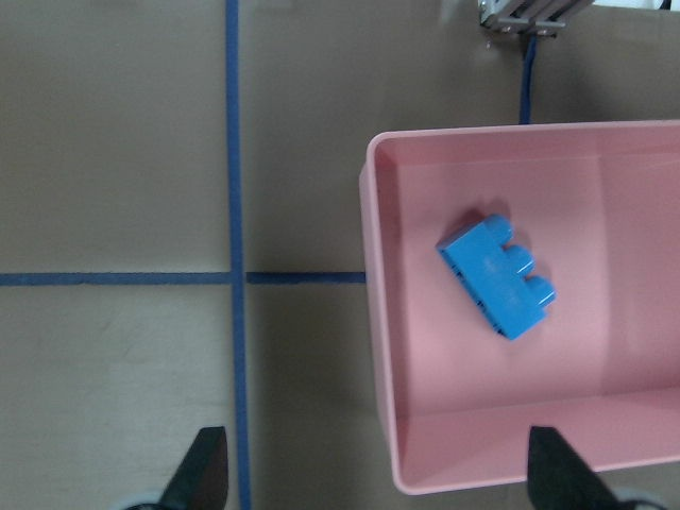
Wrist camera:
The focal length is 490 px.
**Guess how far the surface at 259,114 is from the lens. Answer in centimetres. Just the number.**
40.4

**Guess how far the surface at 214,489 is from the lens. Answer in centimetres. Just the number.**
13.2

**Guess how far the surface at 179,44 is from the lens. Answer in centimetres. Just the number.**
39.5

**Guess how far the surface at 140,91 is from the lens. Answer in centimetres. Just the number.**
39.4

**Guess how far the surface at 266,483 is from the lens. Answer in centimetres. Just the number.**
42.6

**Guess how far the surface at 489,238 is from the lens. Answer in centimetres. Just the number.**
39.3

